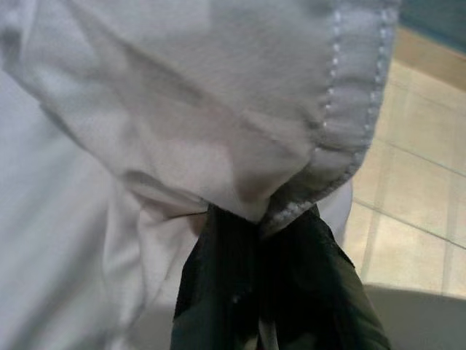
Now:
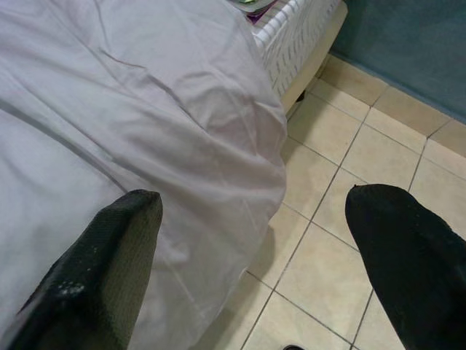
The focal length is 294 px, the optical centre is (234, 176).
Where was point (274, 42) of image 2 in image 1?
out of view
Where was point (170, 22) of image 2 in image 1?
out of view
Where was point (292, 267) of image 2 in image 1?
hidden
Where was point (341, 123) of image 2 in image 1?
hidden
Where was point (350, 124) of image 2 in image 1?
hidden
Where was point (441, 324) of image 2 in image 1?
on the gripper
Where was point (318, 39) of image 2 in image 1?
out of view
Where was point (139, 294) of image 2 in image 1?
on the gripper
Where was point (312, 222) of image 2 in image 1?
hidden
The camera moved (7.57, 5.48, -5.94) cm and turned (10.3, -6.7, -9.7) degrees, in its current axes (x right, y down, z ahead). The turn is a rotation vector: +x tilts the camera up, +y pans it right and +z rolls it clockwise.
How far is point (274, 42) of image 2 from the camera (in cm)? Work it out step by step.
Match in image 1: out of view, so can't triangulate
Depth ~ 33.1 cm
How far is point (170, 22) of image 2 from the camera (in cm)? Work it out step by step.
Match in image 1: out of view, so can't triangulate
Depth ~ 25.3 cm
